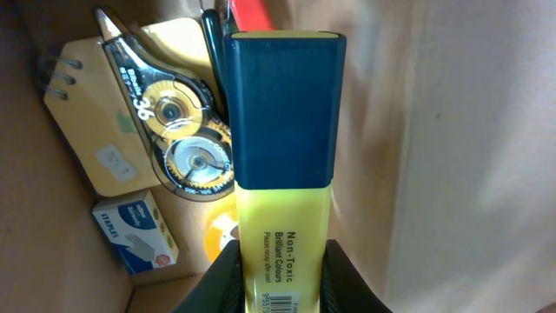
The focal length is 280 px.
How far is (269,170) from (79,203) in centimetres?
13.6

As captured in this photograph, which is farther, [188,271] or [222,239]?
[188,271]

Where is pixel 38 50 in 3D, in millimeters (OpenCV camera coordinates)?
(-111, -49, 128)

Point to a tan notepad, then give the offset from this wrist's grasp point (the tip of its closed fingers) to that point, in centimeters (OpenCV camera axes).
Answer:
(95, 149), offset (-9.4, -3.8, 5.0)

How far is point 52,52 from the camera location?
0.410 ft

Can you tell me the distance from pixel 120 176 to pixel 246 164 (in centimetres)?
11.9

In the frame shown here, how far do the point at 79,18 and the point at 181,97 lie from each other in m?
0.059

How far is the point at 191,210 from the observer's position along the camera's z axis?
0.602ft

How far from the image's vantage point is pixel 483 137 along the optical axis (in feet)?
0.287

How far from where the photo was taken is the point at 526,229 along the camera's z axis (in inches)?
4.71

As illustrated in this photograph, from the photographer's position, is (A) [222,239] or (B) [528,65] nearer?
(B) [528,65]

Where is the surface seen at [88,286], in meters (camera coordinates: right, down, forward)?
(-0.101, 0.068, 0.147)

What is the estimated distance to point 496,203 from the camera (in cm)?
10.4

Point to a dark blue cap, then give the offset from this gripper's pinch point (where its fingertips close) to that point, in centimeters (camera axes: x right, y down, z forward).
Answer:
(285, 130), offset (0.2, -3.9, -3.3)

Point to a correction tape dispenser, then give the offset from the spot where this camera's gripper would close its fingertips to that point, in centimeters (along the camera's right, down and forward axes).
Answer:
[178, 130], offset (-4.8, -4.6, 4.0)

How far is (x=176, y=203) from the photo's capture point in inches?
7.06

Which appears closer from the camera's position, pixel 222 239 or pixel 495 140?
pixel 495 140

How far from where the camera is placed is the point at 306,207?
70mm

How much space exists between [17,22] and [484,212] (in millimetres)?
207

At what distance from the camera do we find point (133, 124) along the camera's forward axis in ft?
0.465
